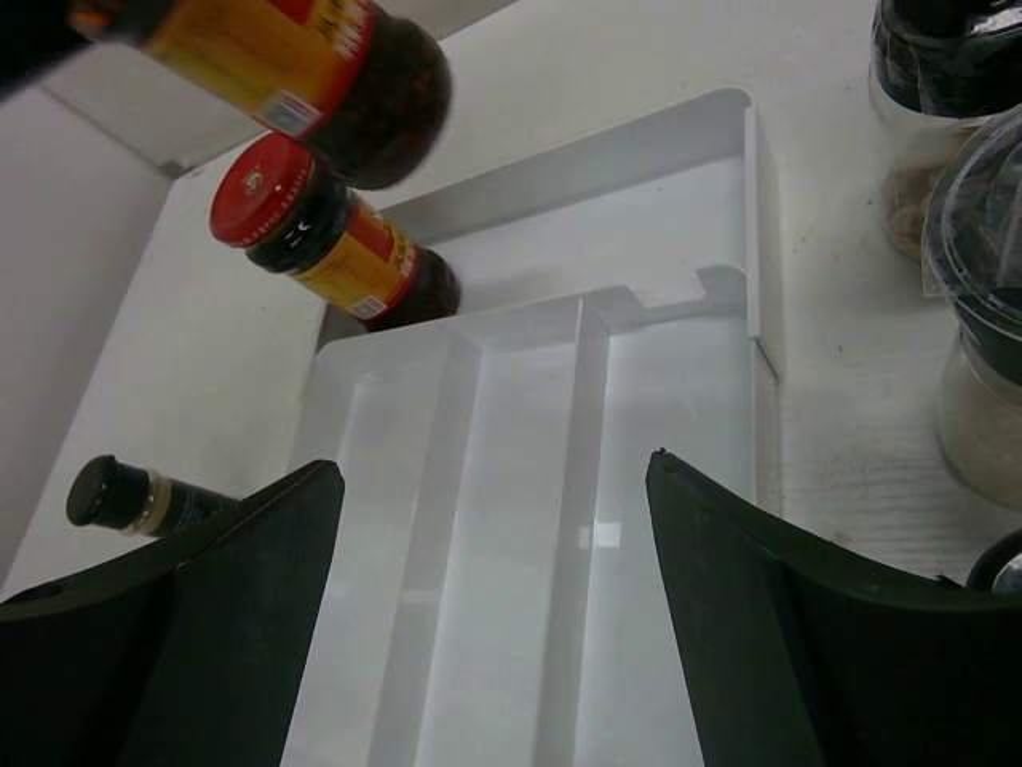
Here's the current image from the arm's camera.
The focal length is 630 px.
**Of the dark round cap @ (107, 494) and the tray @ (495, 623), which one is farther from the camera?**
the dark round cap

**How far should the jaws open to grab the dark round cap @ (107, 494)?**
4.2 cm

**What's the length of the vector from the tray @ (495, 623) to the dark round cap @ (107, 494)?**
22.8 cm

